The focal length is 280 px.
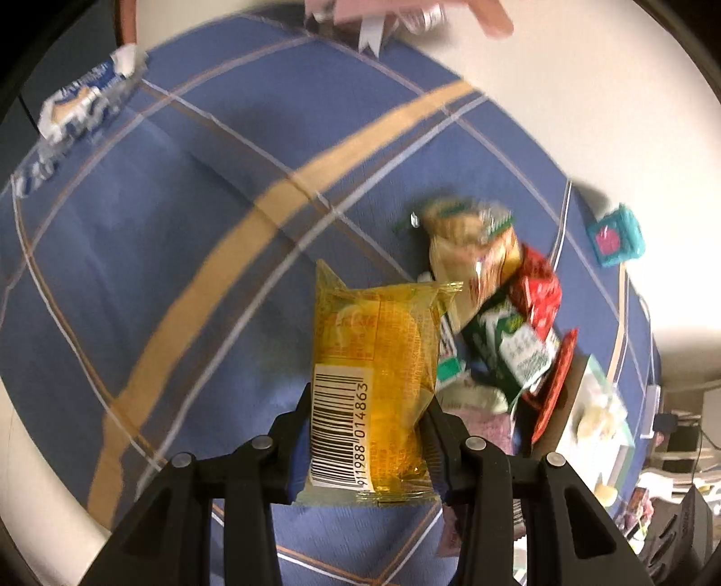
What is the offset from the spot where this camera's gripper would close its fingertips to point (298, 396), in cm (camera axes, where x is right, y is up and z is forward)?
(-4.1, -1.5, 3.5)

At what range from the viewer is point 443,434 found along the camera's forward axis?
0.081 metres

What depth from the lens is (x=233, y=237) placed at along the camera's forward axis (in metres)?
0.167

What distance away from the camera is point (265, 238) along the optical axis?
6.86 inches

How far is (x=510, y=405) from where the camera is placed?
16.3 centimetres

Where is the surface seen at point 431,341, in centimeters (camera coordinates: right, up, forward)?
(2.5, -0.9, 9.8)

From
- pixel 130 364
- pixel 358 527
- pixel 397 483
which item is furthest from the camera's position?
pixel 358 527

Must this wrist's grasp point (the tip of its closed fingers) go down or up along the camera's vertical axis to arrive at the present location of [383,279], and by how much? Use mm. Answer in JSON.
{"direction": "up", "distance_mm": 61}

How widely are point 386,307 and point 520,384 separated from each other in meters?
0.129

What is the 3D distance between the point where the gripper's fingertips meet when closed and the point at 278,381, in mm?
63

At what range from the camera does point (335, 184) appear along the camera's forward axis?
197 mm

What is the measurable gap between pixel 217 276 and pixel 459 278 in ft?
0.529

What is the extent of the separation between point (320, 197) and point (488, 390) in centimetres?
18.0

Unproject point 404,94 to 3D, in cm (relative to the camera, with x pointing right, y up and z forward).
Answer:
(4.7, 25.9, 24.4)

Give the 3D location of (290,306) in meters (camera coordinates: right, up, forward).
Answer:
(-0.047, 0.007, 0.173)

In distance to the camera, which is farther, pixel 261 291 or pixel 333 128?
pixel 333 128

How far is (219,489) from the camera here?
0.201ft

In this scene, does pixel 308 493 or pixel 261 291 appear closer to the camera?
pixel 308 493

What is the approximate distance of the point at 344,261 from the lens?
0.189 m

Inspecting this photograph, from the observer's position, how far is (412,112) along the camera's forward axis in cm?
23.9

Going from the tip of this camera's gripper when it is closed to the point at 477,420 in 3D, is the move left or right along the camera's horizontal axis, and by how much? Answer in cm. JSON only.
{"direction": "right", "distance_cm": 6.8}

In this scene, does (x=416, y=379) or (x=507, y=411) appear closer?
(x=416, y=379)

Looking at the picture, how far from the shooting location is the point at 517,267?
0.654 ft

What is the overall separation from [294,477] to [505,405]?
147 mm

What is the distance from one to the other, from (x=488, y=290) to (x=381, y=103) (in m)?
0.225

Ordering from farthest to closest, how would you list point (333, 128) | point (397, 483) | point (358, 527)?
point (333, 128) → point (358, 527) → point (397, 483)

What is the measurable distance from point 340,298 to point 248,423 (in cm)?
11.0
